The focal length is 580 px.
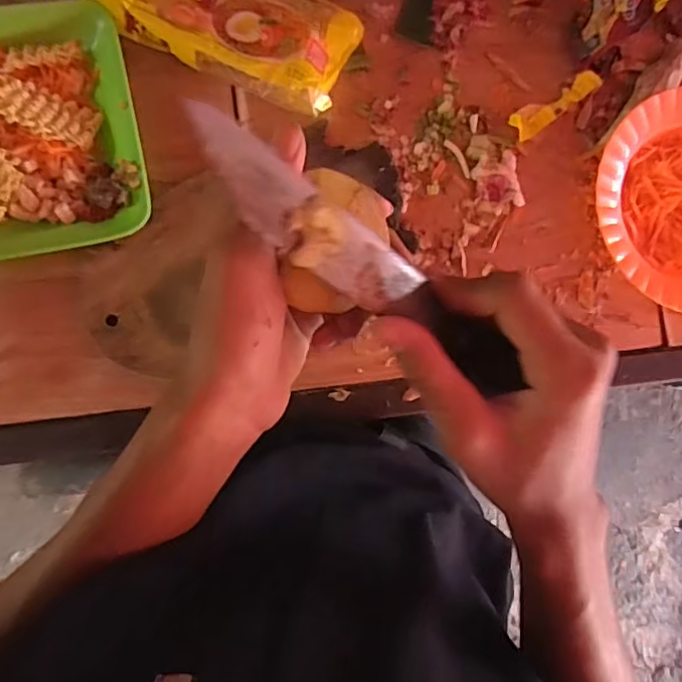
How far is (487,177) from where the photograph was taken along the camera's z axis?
57.8 cm

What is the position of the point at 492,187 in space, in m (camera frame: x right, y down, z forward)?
(0.150, -0.150, 0.581)

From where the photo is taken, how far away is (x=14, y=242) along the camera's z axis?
0.529m

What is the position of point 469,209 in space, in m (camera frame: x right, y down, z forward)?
(0.128, -0.129, 0.583)

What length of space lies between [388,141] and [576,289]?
237 mm

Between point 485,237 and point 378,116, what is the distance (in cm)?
16.0

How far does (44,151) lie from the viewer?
53.0 centimetres

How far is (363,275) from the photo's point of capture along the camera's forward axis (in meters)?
0.234

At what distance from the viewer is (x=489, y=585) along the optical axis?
1.276 ft

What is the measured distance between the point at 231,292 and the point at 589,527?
199 mm

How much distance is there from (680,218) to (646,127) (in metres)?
0.096

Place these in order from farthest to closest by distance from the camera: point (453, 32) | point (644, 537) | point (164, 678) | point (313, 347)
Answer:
point (644, 537) > point (453, 32) > point (313, 347) > point (164, 678)

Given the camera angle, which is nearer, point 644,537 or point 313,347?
point 313,347

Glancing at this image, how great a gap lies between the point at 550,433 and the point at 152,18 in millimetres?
501

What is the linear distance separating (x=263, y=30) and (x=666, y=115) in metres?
0.391

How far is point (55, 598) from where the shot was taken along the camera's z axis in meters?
0.259

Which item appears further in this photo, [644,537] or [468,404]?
[644,537]

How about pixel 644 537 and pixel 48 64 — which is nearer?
pixel 48 64

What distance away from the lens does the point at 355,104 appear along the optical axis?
58.7 centimetres

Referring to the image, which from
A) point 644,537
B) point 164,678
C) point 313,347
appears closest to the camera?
point 164,678

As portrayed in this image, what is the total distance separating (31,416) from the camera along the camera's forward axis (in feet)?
1.749

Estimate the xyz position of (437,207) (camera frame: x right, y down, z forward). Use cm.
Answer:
(9.6, -13.0, 58.2)

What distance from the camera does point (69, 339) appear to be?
1.754ft
